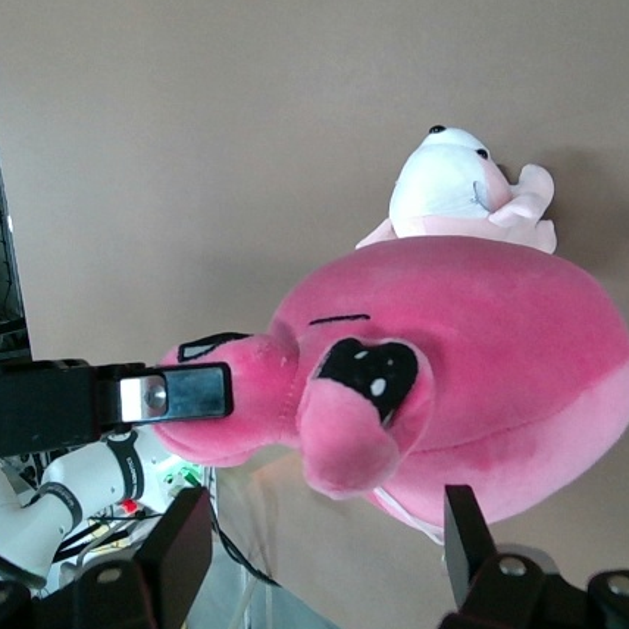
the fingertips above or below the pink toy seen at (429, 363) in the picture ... Below.
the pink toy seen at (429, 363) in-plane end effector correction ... Right 35 millimeters / up 32 millimeters.
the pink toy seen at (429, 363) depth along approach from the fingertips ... 45 millimeters.
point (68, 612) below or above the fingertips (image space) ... Below.
